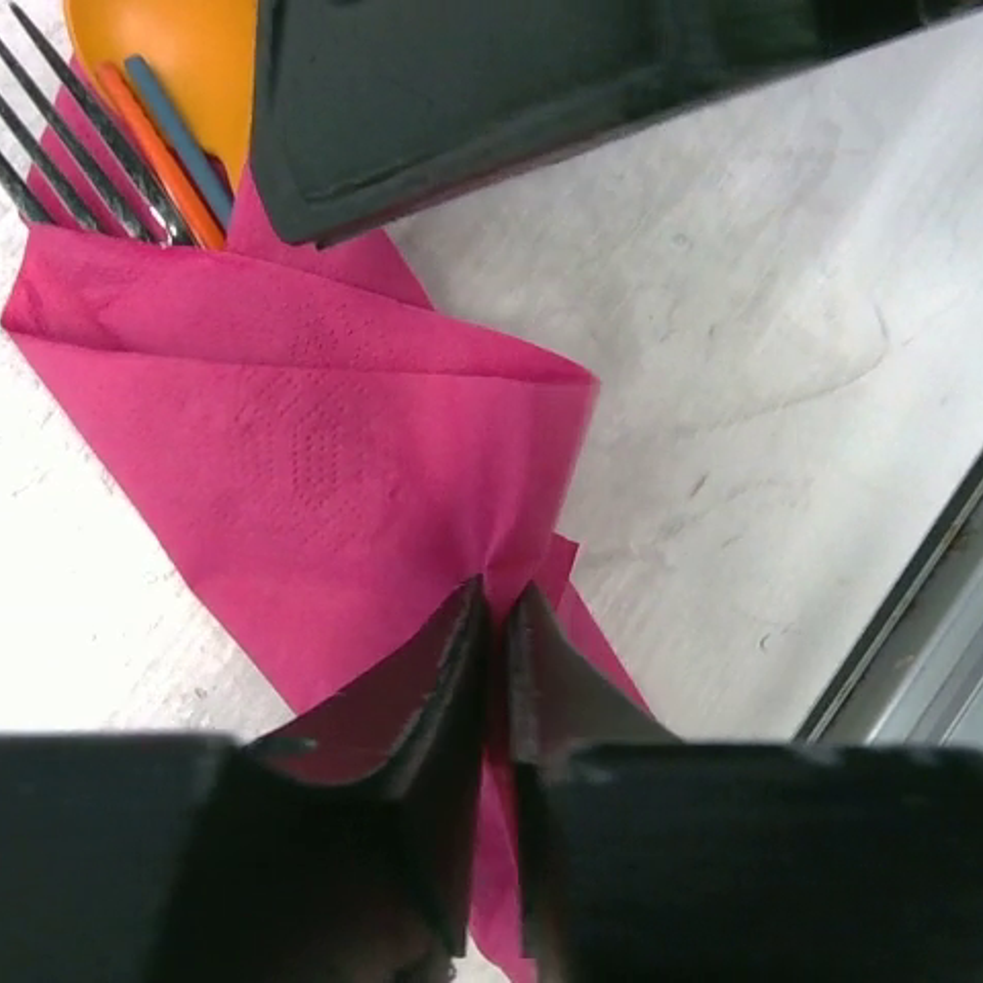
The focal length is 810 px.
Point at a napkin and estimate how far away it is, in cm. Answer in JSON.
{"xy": [332, 449], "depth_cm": 15.2}
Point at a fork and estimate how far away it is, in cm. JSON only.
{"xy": [173, 230], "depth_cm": 16.6}
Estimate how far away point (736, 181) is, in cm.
19.2
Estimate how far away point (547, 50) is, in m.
0.074
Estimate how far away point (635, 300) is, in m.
0.188
